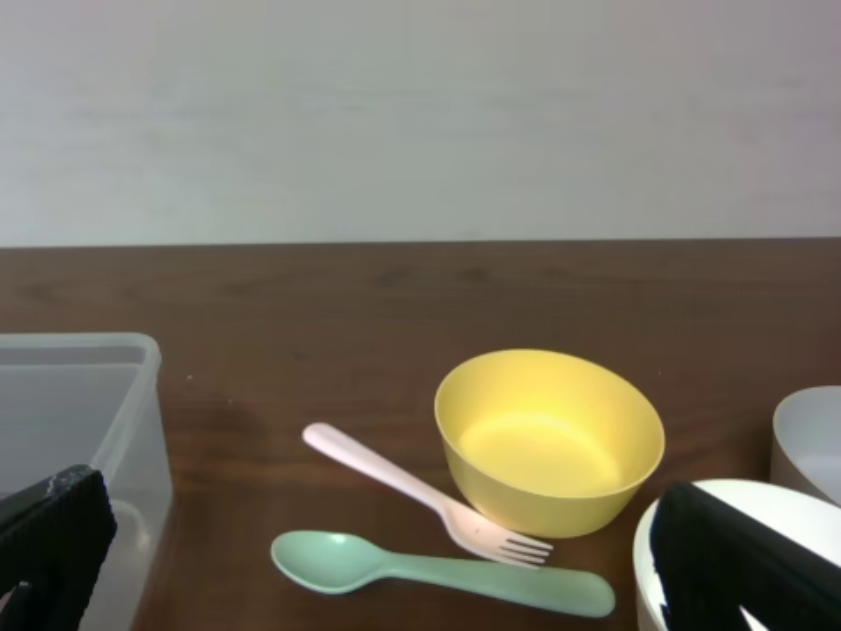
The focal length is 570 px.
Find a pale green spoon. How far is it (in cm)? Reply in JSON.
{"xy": [333, 561], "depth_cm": 27.3}
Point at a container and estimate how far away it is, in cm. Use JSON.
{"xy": [551, 428], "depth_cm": 35.9}
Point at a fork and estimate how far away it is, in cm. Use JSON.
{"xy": [496, 544], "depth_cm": 28.4}
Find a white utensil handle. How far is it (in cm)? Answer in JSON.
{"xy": [330, 440], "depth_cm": 35.0}
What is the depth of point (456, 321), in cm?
47.4
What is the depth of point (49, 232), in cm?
59.7
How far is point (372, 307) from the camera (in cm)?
49.7
